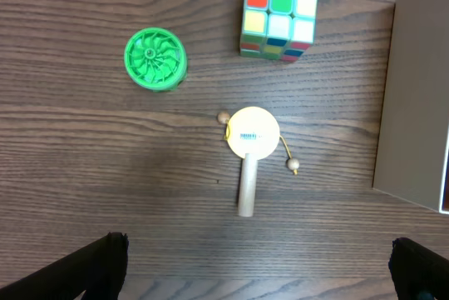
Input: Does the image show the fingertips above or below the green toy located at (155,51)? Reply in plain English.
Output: The fingertips appear below the green toy located at (155,51) in the image.
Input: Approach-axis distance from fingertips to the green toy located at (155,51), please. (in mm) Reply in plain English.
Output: Along where the gripper points, the separation between its tips and the green toy located at (155,51) is 168 mm.
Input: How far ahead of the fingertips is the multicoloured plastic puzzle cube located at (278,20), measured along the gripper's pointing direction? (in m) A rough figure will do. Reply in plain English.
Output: The forward distance from the fingertips along the tool axis to the multicoloured plastic puzzle cube located at (278,20) is 0.16 m.
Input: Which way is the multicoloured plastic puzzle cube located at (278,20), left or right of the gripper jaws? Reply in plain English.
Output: For alignment with the multicoloured plastic puzzle cube located at (278,20), the direction of travel is right.
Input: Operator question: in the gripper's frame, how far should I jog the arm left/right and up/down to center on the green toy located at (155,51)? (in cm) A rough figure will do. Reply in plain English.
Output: The in-plane displacement from the gripper axis to the green toy located at (155,51) amounts to 9 cm left and 5 cm up.
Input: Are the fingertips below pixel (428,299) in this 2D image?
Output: No.
